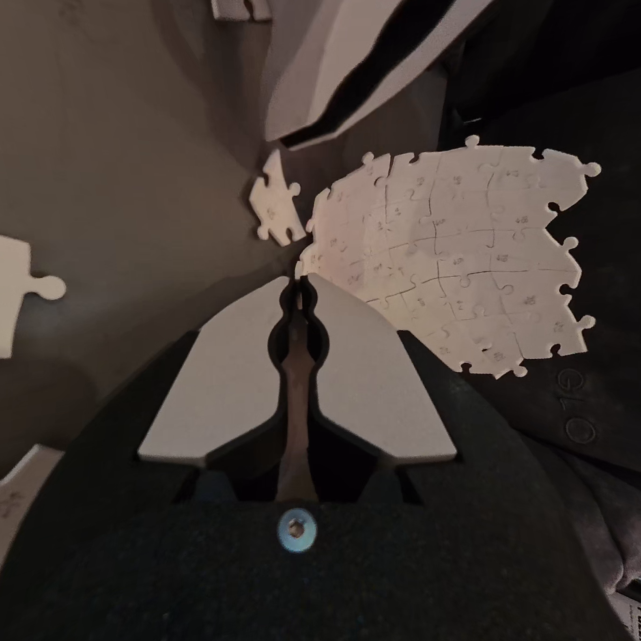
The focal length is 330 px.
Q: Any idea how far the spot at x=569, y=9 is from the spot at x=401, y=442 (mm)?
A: 386 mm
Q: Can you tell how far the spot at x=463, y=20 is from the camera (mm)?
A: 103 mm
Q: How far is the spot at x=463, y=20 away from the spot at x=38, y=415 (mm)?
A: 169 mm
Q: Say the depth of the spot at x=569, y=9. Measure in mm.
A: 263 mm
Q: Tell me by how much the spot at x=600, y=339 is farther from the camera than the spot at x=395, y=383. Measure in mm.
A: 224 mm
